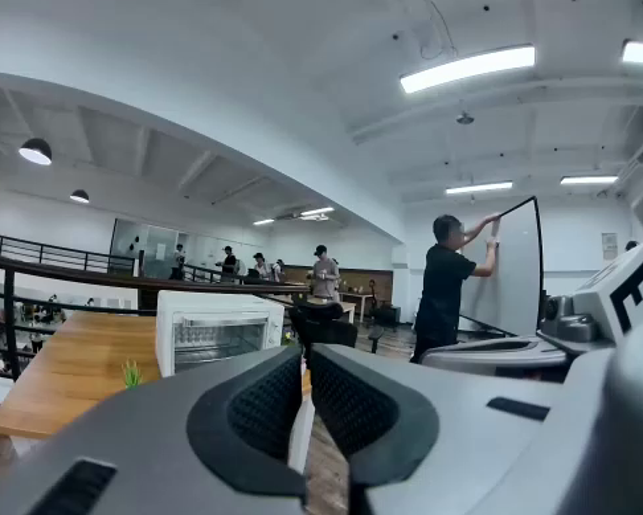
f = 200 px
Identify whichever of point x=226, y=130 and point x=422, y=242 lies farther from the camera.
point x=422, y=242
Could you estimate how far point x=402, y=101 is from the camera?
around 7.4 ft
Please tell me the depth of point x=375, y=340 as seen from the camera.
around 5.1 ft
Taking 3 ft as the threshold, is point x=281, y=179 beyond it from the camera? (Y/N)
Y
